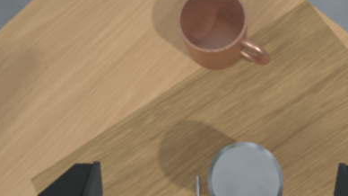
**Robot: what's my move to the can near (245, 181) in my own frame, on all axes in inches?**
1.7 to the right, then 5.9 down, then 7.2 forward

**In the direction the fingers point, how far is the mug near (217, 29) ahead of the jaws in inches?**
15.4

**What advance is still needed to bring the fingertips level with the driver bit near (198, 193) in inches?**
10.6

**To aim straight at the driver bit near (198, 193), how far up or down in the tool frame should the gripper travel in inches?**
9.5 down

